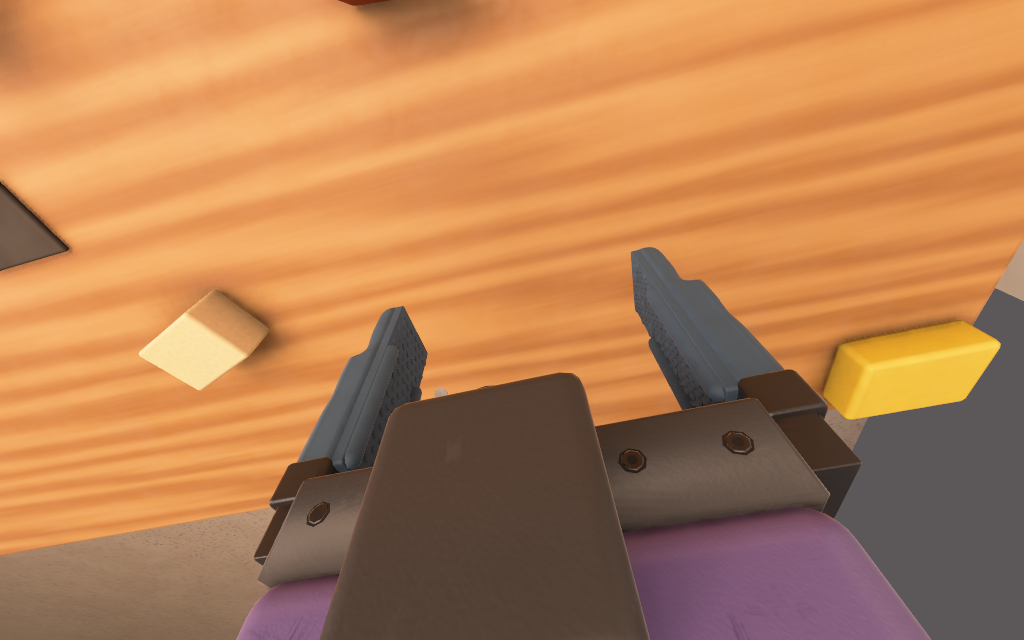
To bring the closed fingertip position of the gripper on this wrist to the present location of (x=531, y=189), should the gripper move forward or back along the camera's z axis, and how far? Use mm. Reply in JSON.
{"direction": "forward", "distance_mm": 182}

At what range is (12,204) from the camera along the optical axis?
32.9cm

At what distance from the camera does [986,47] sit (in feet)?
0.94

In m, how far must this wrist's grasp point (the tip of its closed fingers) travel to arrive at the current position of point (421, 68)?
0.24

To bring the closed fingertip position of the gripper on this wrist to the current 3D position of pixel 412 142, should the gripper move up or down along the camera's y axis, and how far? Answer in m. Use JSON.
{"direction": "up", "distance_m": 0.146}

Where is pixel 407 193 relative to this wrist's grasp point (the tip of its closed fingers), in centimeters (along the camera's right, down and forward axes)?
(-10.0, -11.1, 18.1)

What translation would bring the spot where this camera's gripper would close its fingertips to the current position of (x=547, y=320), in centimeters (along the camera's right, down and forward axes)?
(3.8, 0.6, 27.0)

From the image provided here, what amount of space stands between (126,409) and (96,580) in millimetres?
3616

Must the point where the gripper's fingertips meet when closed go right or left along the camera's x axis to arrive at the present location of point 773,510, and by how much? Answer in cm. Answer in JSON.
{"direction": "right", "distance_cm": 3.5}

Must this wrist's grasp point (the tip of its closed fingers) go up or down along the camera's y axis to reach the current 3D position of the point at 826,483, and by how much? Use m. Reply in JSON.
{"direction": "down", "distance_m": 0.036}

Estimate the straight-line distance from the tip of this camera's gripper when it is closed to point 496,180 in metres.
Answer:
0.21

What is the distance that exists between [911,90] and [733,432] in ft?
1.41

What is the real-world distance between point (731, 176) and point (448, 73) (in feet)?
0.87

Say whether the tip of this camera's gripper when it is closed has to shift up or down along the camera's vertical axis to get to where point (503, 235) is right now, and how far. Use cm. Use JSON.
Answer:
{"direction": "up", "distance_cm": 7.8}

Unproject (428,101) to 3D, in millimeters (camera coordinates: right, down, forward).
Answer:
(-68, -177, 298)

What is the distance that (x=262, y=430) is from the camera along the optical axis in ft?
1.73

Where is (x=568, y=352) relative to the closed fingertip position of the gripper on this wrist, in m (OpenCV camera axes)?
(0.067, 0.046, 0.299)

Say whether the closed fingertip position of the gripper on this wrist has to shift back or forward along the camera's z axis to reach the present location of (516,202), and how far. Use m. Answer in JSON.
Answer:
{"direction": "forward", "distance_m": 0.189}

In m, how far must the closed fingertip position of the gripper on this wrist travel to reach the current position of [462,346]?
0.30

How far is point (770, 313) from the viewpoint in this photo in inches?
16.98
